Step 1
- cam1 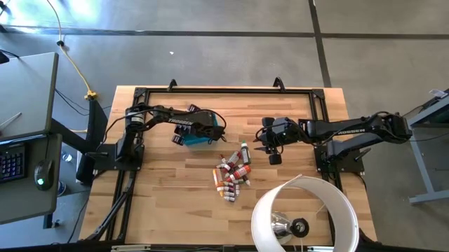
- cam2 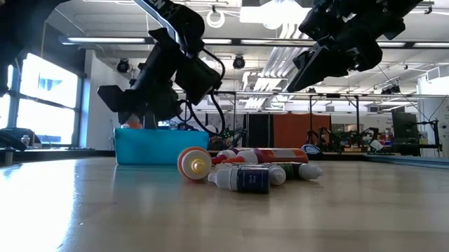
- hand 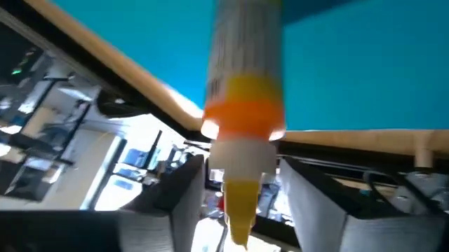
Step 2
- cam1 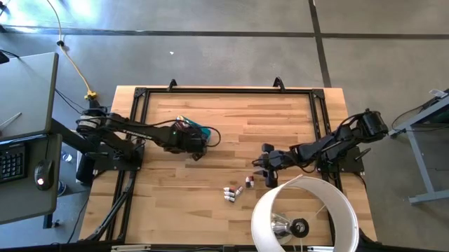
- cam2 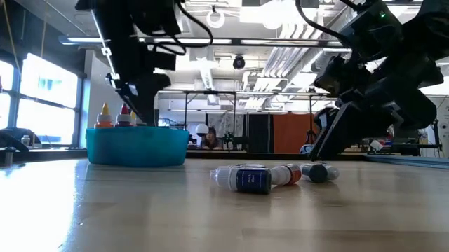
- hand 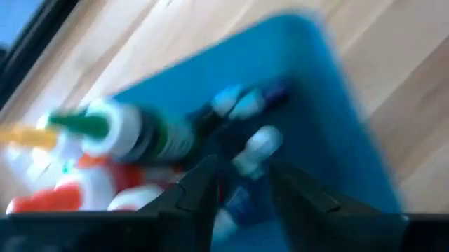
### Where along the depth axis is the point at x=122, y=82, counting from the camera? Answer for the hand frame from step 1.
Close to 11.1 in.

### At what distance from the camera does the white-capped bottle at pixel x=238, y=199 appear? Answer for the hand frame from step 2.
Depth: 7.1 in.

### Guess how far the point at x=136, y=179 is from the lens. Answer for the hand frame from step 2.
That's 5.4 in.

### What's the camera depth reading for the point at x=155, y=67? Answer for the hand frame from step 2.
About 9.0 in.

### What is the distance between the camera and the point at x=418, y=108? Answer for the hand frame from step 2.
The camera is 6.2 in from the point at x=418, y=108.

